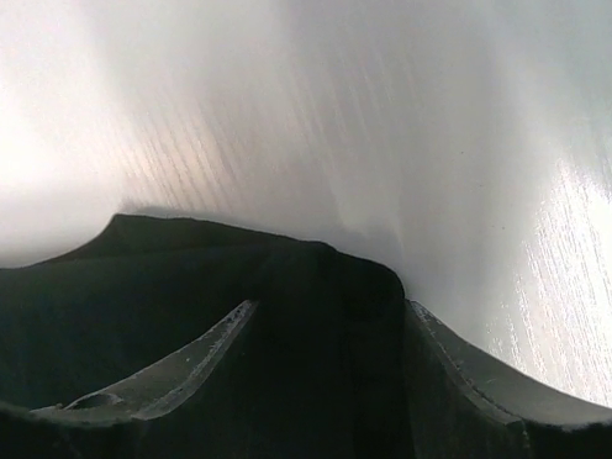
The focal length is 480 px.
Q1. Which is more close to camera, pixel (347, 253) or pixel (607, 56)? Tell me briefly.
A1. Going with pixel (607, 56).

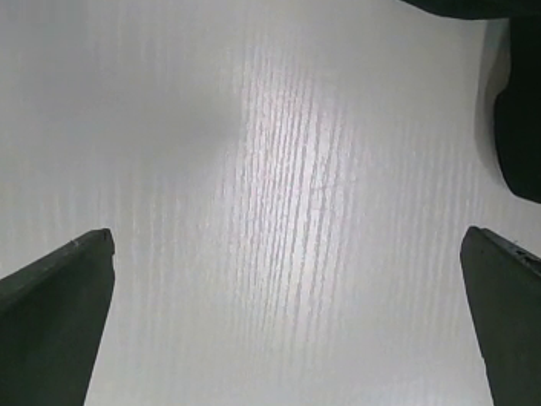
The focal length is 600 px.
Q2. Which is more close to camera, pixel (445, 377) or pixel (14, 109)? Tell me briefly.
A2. Going with pixel (14, 109).

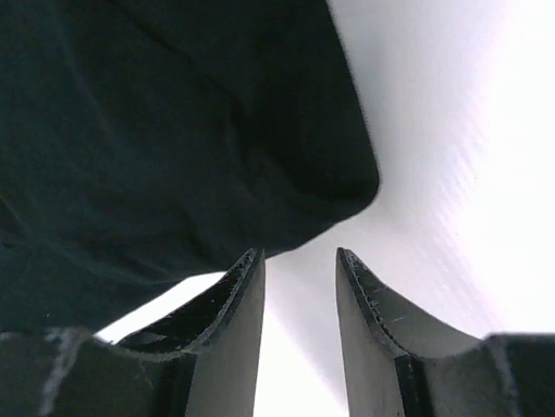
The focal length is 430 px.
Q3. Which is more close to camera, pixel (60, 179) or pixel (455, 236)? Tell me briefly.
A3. Going with pixel (455, 236).

